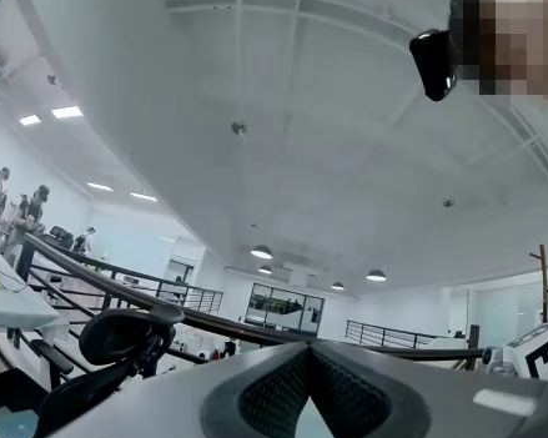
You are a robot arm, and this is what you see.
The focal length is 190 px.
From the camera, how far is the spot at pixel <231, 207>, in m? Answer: It's about 5.477 m away.
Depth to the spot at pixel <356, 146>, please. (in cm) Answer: Around 291.6 cm.
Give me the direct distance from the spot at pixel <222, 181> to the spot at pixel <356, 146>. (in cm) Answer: roughly 298.1 cm
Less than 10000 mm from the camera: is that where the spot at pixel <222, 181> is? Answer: yes
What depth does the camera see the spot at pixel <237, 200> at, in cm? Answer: That's 517.5 cm.
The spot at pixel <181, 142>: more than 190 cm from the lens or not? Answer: yes
